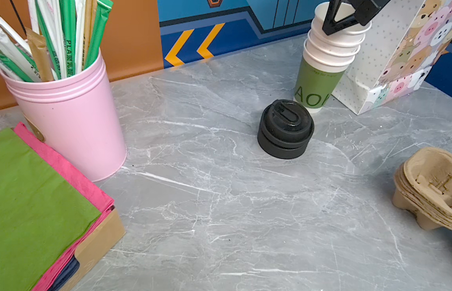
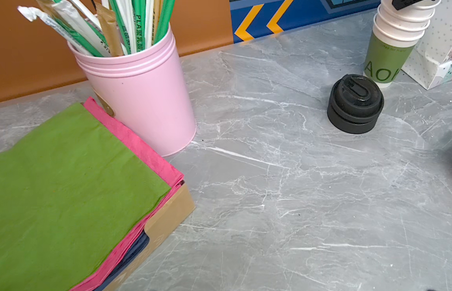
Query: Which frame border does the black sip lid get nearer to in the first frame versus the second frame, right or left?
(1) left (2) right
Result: 1
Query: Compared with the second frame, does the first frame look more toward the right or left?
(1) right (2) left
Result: 1
